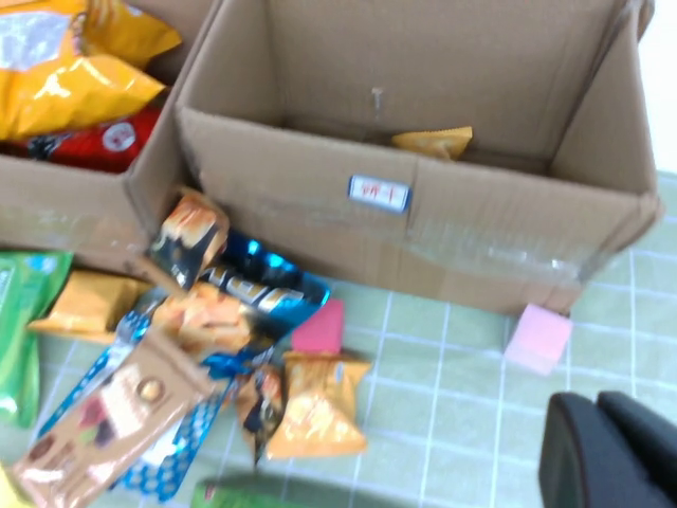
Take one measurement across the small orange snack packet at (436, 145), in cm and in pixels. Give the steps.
Physical size ≈ 6.1 cm
Endpoints: (402, 149), (469, 142)
Size in pixels = √((469 - 402)² + (149 - 142)²) = 67 px
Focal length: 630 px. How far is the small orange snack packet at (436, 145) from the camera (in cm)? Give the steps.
Depth = focal length × physical size / size in pixels = 630 × 6.1 / 67 = 57.4 cm
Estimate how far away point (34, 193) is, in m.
0.442
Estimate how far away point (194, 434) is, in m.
0.440
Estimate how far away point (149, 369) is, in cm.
44.6
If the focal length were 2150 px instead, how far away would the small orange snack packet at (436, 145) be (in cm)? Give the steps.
Depth = focal length × physical size / size in pixels = 2150 × 6.1 / 67 = 195.7 cm
